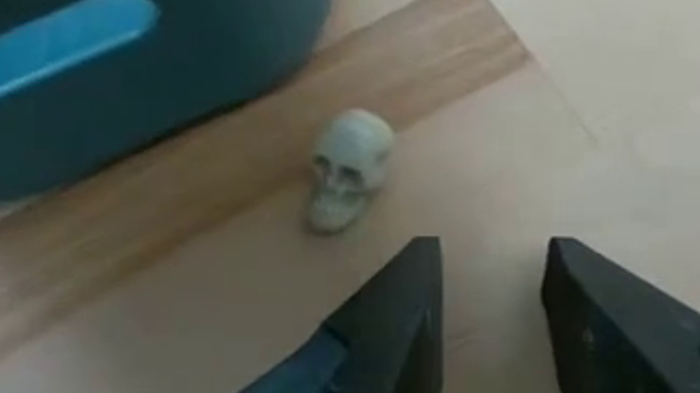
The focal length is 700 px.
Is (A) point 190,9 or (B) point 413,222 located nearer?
(A) point 190,9

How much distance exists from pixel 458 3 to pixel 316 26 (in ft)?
0.089

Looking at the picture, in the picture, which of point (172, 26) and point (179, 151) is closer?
point (172, 26)

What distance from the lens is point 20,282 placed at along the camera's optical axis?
124mm

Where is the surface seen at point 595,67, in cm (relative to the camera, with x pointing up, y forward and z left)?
(2.3, 11.8, -4.4)

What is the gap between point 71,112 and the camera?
0.335 feet

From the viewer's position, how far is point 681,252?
0.107 meters

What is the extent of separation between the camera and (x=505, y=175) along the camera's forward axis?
11.5 cm

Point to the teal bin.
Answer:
(65, 11)

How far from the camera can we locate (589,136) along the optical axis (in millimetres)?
115

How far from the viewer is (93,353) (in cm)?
11.8

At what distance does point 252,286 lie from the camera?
0.117 metres

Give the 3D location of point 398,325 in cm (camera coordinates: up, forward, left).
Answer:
(-1.4, 7.5, -0.5)

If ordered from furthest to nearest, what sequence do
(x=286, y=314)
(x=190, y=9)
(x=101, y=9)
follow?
(x=101, y=9) → (x=286, y=314) → (x=190, y=9)

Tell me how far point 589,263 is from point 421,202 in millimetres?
33

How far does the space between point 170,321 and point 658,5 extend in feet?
0.332

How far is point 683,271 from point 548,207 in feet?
0.077

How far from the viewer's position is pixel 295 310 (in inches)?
4.50
